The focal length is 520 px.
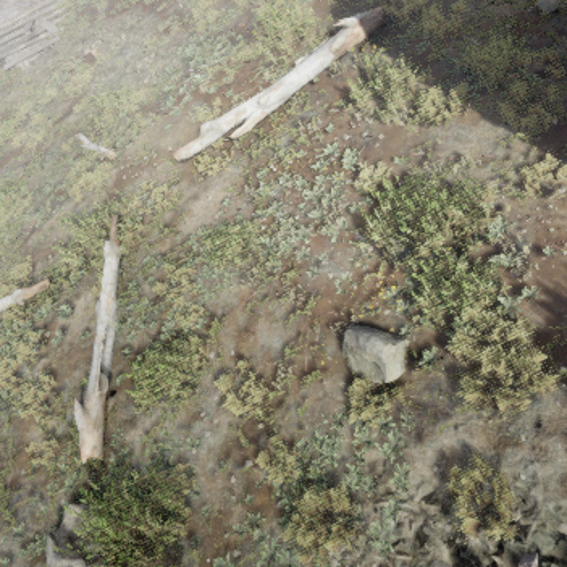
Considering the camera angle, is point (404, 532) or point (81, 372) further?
point (81, 372)

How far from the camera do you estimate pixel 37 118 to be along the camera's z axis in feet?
54.2

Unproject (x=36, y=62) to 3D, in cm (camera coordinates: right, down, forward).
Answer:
(-1004, -896, 1933)

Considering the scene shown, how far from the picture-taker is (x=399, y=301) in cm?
827

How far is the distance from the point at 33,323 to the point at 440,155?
8893mm

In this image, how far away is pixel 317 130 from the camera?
10458 mm

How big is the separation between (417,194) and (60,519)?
25.5ft

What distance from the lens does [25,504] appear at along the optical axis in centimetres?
919

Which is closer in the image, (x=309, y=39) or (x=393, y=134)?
(x=393, y=134)

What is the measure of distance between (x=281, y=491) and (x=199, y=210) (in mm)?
5559

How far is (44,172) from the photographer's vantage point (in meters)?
14.6

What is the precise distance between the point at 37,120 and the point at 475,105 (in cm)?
1418

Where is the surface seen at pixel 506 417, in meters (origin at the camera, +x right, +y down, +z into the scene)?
(2.76, 1.60, 6.97)

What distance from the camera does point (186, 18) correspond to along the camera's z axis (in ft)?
51.0

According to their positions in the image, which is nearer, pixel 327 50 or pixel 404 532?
pixel 404 532

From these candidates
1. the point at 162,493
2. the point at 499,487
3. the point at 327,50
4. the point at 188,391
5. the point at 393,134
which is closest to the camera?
the point at 499,487

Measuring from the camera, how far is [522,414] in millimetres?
6745

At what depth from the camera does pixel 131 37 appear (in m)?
17.0

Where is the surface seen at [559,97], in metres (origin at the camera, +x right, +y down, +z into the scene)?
(4.77, -3.24, 8.77)

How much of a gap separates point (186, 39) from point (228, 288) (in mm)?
9511

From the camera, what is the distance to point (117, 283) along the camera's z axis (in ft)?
34.4

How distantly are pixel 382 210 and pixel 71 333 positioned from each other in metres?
6.55

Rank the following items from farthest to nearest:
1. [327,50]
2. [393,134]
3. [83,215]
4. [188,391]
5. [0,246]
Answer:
[0,246], [83,215], [327,50], [393,134], [188,391]
